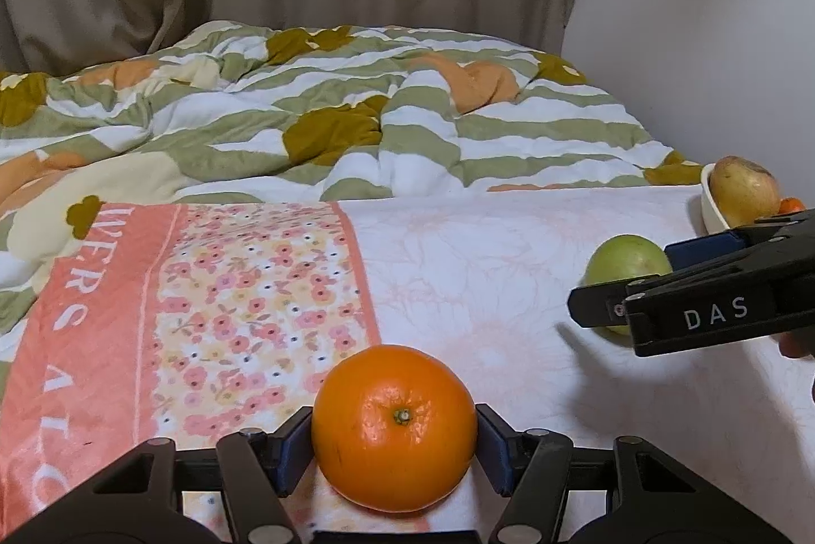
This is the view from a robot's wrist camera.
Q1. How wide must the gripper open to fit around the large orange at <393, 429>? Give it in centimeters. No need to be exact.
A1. 5 cm.

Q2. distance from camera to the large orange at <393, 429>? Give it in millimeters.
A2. 122 mm.

